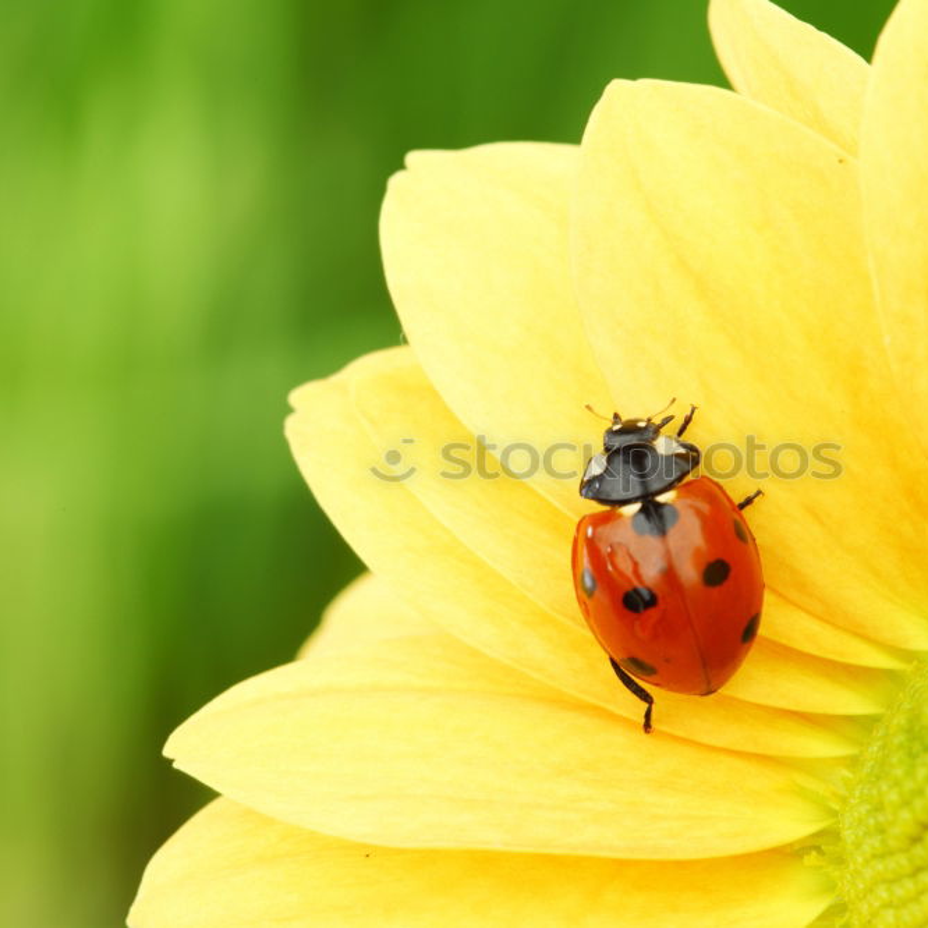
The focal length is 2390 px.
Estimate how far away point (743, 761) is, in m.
0.069
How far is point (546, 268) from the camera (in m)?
0.067
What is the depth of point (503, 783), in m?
0.064
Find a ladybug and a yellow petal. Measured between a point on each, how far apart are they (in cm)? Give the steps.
Ladybug: at (665, 563), depth ≈ 6.6 cm
Yellow petal: at (478, 761), depth ≈ 6.5 cm
Offset in the image plane ≈ 0.7 cm
Depth offset = 6.6 - 6.5 = 0.1 cm
Distance = sqrt(offset in the image plane^2 + depth offset^2) = sqrt(0.7^2 + 0.1^2) = 0.7 cm
